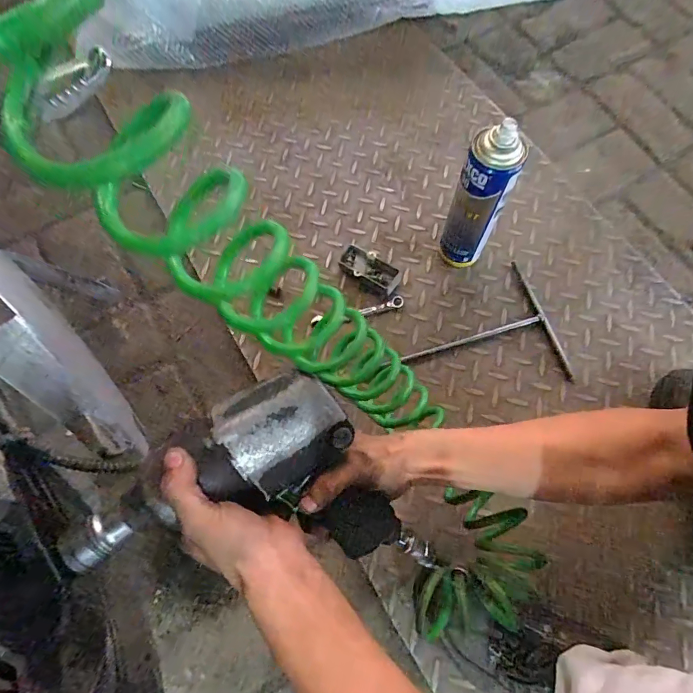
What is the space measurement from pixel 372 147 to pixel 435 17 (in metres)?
0.294

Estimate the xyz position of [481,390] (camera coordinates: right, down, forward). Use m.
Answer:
(0.190, 0.061, 0.568)

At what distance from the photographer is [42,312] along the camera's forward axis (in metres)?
0.334

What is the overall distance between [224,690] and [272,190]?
2.310ft

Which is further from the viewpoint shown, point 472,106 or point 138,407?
point 472,106

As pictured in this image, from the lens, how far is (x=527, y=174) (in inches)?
27.00

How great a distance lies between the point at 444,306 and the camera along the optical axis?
0.614 m

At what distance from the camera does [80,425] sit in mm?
343

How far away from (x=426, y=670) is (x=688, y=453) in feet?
1.197

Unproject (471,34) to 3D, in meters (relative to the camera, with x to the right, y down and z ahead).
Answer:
(0.247, -0.611, 0.823)

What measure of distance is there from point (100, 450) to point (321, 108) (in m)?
0.658

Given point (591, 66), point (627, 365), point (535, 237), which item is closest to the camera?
point (627, 365)

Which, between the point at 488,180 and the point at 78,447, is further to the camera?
the point at 488,180

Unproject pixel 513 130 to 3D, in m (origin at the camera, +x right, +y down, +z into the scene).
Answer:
(0.178, -0.228, 0.438)

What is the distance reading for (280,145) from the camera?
74.3 cm

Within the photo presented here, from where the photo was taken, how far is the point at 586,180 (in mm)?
688

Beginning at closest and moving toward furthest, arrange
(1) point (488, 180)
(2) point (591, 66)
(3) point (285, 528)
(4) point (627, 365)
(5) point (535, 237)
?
(3) point (285, 528) → (1) point (488, 180) → (4) point (627, 365) → (5) point (535, 237) → (2) point (591, 66)

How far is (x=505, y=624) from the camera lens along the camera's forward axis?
1.324 feet

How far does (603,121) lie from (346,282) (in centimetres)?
57.7

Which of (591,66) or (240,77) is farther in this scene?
(591,66)

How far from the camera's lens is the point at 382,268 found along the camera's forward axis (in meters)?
0.624

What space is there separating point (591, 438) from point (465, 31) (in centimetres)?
84.4

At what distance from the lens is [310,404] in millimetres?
292
